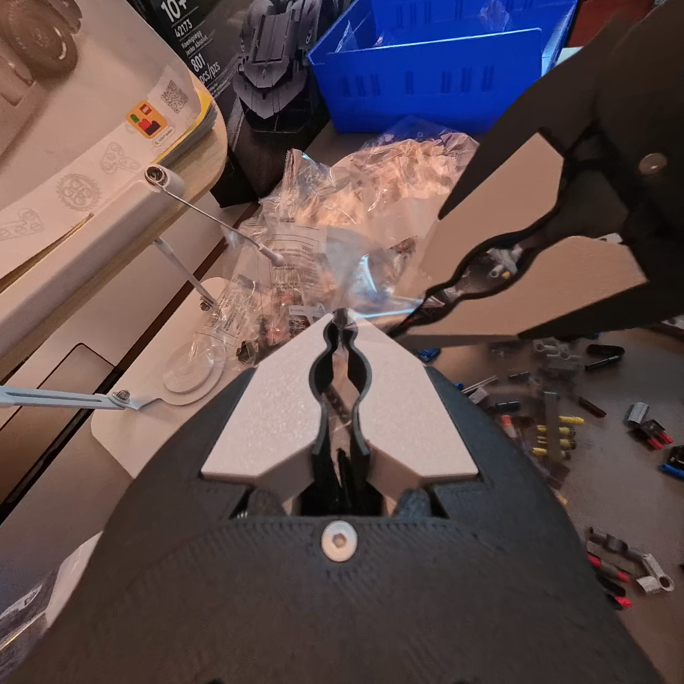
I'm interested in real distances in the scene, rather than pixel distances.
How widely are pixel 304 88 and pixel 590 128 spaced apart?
0.478m

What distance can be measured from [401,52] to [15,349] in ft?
1.511

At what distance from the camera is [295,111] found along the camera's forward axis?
43.3 cm

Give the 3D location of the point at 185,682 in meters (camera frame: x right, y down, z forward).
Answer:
(-0.020, 0.043, 0.036)

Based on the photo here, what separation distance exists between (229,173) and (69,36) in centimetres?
25.3

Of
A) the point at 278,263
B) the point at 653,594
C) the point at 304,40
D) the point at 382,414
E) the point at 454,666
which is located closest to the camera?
the point at 454,666

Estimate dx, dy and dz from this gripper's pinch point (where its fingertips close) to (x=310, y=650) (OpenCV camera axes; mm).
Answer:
(-4, 57, -113)

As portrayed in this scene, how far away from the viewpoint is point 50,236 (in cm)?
15.6

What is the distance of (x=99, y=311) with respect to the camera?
41.5 centimetres

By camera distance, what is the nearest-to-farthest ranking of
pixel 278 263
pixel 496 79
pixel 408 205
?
1. pixel 408 205
2. pixel 278 263
3. pixel 496 79

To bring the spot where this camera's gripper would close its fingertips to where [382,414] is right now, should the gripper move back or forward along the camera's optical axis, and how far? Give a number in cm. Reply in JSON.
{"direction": "back", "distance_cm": 7.4}

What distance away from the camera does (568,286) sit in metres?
0.103

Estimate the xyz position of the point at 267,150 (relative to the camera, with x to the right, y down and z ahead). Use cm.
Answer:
(-10.9, -28.0, 41.9)

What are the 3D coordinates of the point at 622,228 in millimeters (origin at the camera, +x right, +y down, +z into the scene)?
(95, -38, 97)

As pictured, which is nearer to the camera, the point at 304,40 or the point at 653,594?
the point at 653,594

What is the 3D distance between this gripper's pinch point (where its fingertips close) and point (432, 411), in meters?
0.084

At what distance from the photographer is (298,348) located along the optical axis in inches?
4.08

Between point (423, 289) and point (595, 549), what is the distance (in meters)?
0.204

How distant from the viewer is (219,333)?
0.989ft

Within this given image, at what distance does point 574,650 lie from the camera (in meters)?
0.038

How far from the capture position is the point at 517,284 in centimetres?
11.0

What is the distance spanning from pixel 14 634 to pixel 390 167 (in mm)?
503

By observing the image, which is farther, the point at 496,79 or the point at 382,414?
the point at 496,79

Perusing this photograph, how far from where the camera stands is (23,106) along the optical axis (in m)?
0.153

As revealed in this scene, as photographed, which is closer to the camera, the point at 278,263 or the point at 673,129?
the point at 673,129

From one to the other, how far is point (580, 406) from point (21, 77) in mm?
404

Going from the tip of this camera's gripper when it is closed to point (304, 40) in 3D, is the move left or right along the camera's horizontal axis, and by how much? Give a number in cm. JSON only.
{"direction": "left", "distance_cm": 5.3}
